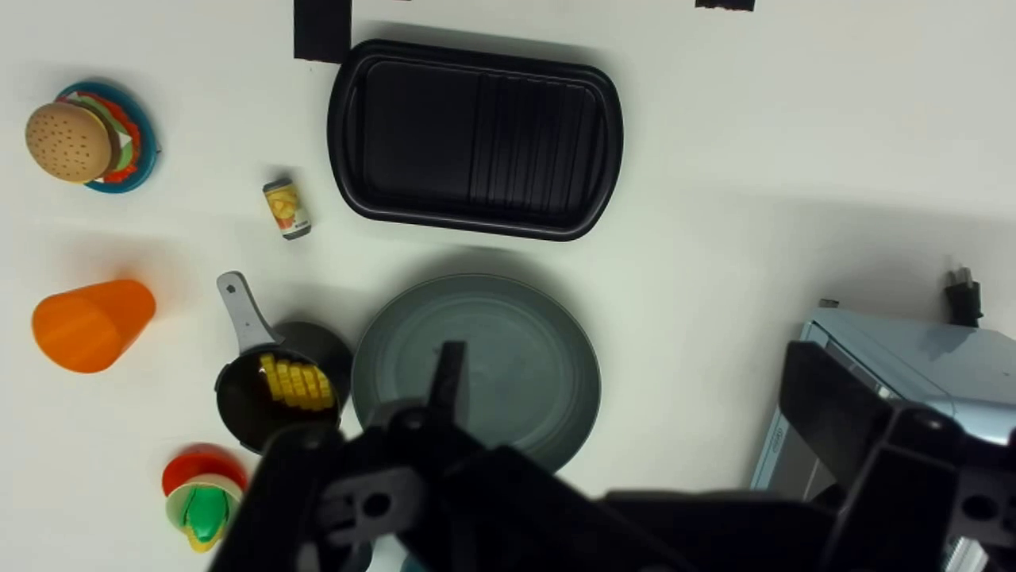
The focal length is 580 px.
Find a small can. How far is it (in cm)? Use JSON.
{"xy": [286, 208], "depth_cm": 53.1}
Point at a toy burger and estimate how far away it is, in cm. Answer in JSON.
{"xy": [72, 143], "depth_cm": 47.8}
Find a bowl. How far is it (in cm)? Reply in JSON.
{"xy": [204, 469], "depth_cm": 64.4}
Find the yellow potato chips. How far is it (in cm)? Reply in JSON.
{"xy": [299, 384], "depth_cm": 54.5}
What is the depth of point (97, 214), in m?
0.56
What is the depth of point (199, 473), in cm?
63.9
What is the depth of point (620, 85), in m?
0.51
